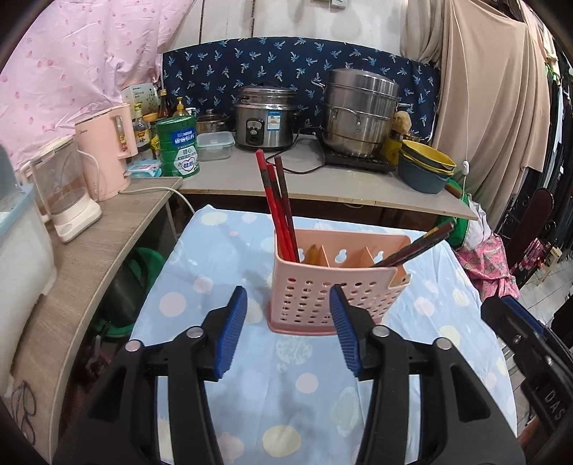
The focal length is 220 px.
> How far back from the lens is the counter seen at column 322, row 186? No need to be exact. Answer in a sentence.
The z-distance from the camera to the counter seen at column 322, row 186 is 25 inches.
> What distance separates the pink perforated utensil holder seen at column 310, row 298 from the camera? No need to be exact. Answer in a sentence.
The pink perforated utensil holder seen at column 310, row 298 appears at a camera distance of 10 inches.
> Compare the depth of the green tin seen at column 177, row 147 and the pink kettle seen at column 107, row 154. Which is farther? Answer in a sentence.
For the green tin seen at column 177, row 147 versus the pink kettle seen at column 107, row 154, the deeper object is the green tin.
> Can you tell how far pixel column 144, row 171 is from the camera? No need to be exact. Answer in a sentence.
The distance between the camera and pixel column 144, row 171 comes out to 22 inches.
